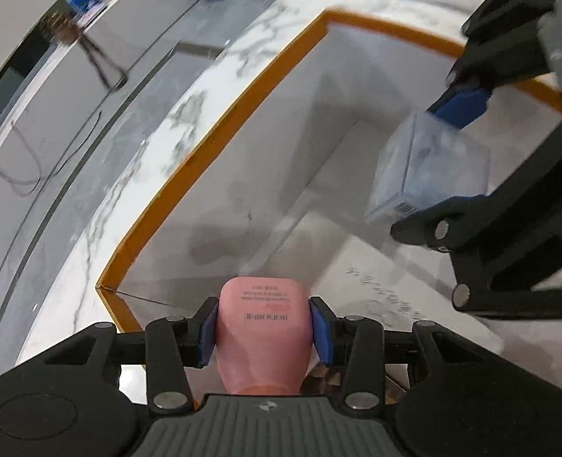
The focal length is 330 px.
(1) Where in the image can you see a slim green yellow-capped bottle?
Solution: No slim green yellow-capped bottle in view, so I can't say.
